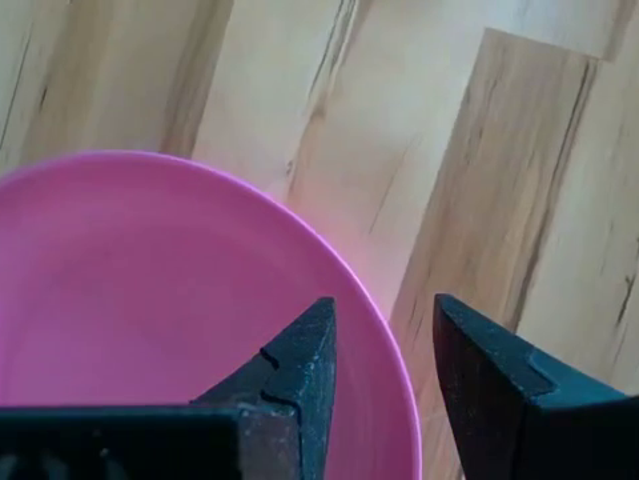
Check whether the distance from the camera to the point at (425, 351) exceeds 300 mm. nope
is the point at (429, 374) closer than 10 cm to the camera nope
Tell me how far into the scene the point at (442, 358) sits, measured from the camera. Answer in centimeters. 9.1
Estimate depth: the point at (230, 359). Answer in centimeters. 16.5
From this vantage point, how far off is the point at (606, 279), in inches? 5.7
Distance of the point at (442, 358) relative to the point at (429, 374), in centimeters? 7.2
